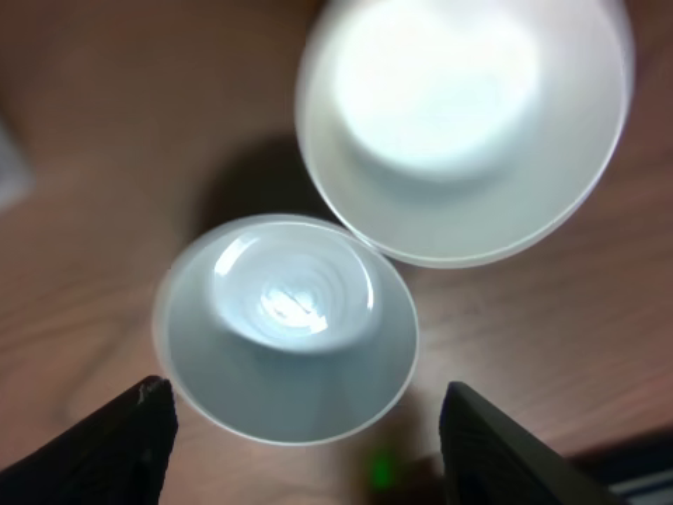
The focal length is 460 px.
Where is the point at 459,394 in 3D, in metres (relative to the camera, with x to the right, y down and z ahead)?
(0.023, 0.027, 0.088)

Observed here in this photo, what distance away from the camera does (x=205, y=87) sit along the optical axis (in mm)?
204

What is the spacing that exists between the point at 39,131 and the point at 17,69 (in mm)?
28

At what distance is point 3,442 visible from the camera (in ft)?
0.911

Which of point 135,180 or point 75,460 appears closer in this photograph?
point 75,460

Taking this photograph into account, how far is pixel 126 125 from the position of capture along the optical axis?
0.685ft

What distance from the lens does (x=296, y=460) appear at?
28.4cm

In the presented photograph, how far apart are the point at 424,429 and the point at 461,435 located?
0.678 ft

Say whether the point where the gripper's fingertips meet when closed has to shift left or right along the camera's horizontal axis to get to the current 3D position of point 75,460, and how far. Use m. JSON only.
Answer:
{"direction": "left", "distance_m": 0.029}

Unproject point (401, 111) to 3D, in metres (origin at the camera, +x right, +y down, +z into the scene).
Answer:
(0.029, -0.064, 0.208)

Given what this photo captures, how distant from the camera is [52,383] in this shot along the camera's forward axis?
0.261 m

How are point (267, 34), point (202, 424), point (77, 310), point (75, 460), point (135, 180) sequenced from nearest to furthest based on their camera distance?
1. point (75, 460)
2. point (267, 34)
3. point (135, 180)
4. point (77, 310)
5. point (202, 424)

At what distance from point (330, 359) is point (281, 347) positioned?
28mm

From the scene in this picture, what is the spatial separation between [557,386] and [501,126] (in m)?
0.152

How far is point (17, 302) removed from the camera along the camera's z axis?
241 millimetres

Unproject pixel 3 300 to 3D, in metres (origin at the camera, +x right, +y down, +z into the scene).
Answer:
(-0.188, 0.027, 0.241)

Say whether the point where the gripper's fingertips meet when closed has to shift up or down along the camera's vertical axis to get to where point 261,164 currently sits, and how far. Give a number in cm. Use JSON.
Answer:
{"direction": "up", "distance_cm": 7.7}

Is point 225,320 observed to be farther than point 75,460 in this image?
Yes

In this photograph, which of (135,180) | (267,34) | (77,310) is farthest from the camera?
(77,310)

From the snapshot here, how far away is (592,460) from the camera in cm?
28.6

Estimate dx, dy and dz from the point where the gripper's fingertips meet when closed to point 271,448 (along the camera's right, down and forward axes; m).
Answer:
(-0.033, 0.087, 0.186)

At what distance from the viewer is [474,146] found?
21.4 centimetres

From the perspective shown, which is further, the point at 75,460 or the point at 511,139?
the point at 511,139

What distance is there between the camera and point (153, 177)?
0.715 feet

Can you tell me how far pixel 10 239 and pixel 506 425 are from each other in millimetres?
254

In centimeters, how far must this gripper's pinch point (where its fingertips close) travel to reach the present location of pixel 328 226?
11.2

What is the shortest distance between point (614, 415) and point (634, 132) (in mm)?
162
